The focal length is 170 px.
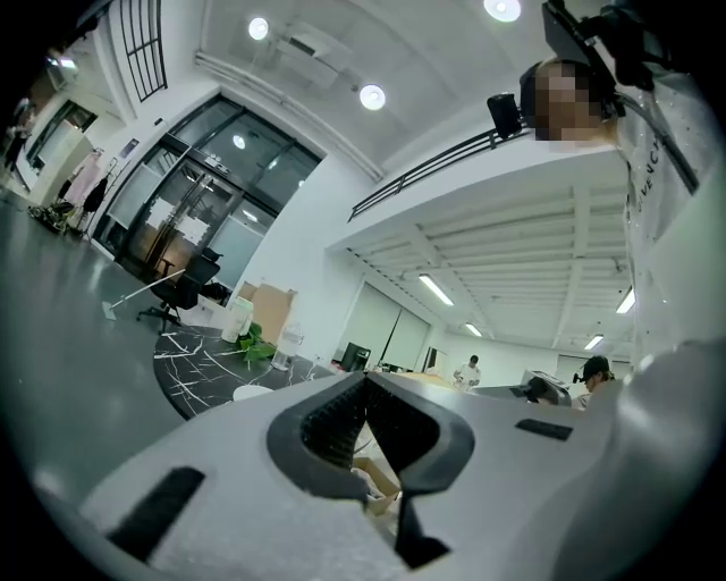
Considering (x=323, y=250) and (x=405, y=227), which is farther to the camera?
(x=323, y=250)

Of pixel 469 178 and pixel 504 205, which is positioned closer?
pixel 469 178

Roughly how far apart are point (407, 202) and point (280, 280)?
2.60m

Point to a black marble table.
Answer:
(194, 361)

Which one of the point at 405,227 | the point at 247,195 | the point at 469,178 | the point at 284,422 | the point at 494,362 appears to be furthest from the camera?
the point at 494,362

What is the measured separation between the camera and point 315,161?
3.66 m

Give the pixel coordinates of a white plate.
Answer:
(252, 393)

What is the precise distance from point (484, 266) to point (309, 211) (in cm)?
351.3

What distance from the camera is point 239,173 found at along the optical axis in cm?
272.4

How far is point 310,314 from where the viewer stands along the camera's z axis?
3.42 m

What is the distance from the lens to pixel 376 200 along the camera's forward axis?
322.8cm

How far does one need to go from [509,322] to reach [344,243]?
4626 millimetres

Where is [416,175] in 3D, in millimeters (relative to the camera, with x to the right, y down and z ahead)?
(835, -1807, 2334)

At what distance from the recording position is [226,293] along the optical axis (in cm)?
269.6

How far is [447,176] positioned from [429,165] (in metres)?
1.12

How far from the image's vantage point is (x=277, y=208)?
126.89 inches

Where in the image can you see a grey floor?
(68, 318)

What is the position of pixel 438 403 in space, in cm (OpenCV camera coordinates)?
(3.5, 5.2, 6.7)

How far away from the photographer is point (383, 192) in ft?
10.04

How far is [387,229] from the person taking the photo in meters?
2.26
